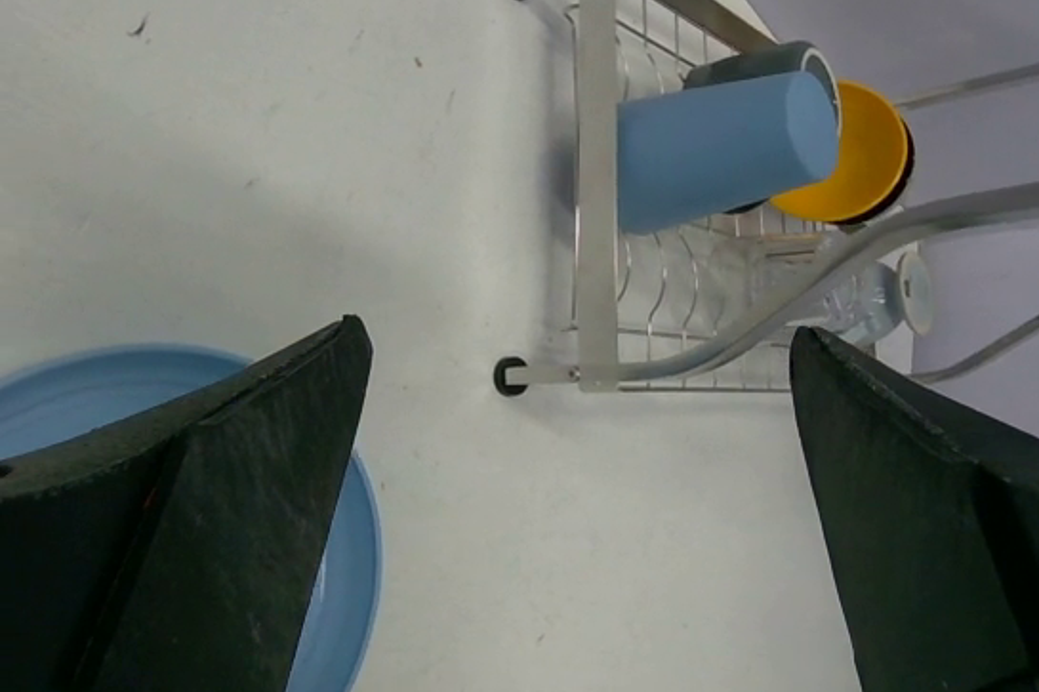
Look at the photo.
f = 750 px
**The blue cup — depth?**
About 40.9cm from the camera.

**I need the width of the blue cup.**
About 6.8cm, judging by the image.

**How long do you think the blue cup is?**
It's about 12.5cm long.

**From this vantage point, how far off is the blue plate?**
It's 27.1cm away.

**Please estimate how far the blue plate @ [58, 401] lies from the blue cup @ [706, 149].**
~31.1cm

